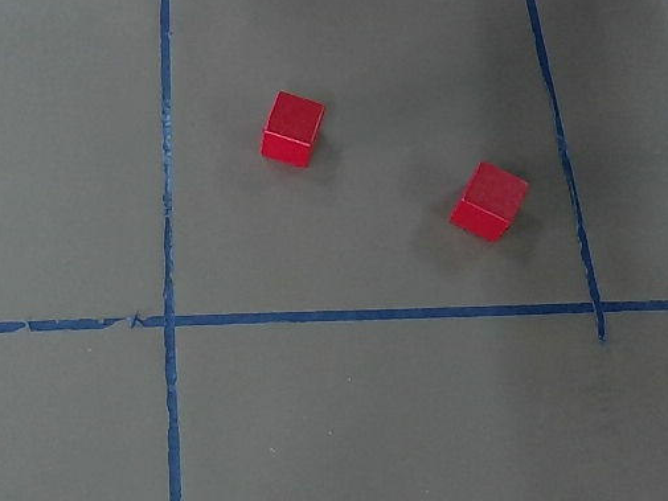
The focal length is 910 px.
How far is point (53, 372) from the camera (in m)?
0.81
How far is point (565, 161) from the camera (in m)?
0.92
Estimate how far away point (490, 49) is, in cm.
96.8
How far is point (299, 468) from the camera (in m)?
0.78
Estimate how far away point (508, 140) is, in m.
0.93
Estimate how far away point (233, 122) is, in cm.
92.1
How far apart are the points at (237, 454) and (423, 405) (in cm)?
17.2
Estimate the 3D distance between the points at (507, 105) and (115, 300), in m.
0.45
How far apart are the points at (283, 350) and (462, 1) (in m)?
0.45
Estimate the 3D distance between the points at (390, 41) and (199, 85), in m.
0.21
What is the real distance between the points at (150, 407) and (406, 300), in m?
0.26
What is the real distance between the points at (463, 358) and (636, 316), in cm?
17.3
